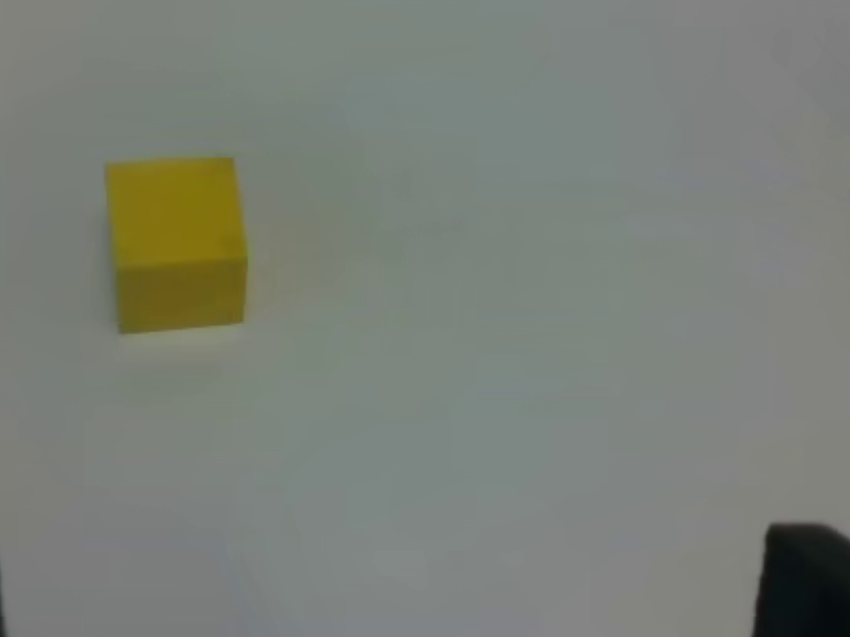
<question>Could you tell me whether the small matte yellow cube at (x=175, y=209) would fit into a gap 0.023 m wide?</question>
<answer>no</answer>
